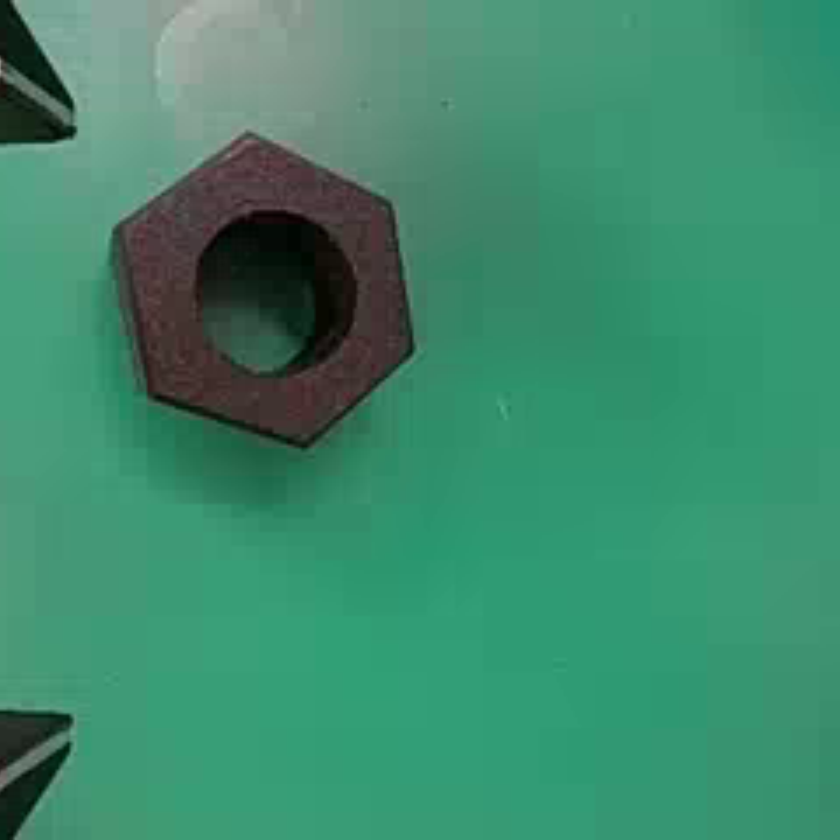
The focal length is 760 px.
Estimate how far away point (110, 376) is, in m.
0.269
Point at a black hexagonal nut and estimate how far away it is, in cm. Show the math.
Pixel: (257, 183)
Edges: (146, 384), (390, 208)
Size in the image = √((390 − 146)² + (384 − 208)²) = 301 px
Real size ≈ 9.7 cm
Depth = focal length × real size / size in the image = 760 × 9.7 / 301 = 24.5 cm
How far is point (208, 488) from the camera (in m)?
0.284
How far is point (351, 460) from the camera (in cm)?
30.6
